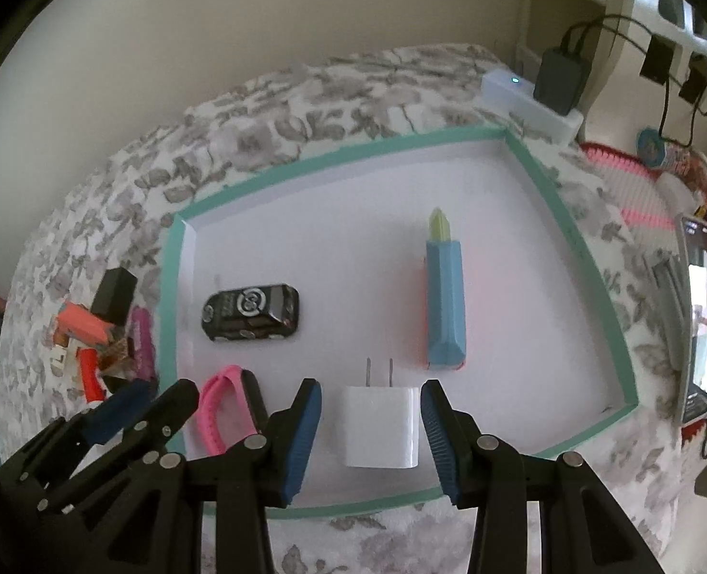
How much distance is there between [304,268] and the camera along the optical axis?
0.205 meters

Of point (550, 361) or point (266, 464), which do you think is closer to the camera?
point (266, 464)

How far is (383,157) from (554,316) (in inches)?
6.78

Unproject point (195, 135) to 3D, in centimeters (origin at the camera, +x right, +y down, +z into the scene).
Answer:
(-21.7, -21.1, 32.5)

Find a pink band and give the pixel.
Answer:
[209,416]

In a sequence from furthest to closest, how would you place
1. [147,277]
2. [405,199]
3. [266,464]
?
[147,277] > [405,199] > [266,464]

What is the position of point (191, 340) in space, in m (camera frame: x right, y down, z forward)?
(-0.125, 0.039, 0.200)

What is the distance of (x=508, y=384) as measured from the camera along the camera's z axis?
0.494 feet

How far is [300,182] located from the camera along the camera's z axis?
0.743 ft

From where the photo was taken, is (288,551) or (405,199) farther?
(405,199)

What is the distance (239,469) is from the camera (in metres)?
0.062

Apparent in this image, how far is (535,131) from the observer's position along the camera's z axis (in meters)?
0.234

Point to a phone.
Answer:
[702, 316]

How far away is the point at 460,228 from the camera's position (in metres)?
0.197

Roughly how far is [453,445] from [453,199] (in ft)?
0.603

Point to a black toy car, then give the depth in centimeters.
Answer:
(251,311), 16.7 centimeters

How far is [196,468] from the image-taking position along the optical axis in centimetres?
6.5

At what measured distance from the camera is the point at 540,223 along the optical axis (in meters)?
0.189

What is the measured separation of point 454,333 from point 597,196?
21.6 cm

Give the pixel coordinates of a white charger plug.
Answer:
(380, 426)

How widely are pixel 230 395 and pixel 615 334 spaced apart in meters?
0.255
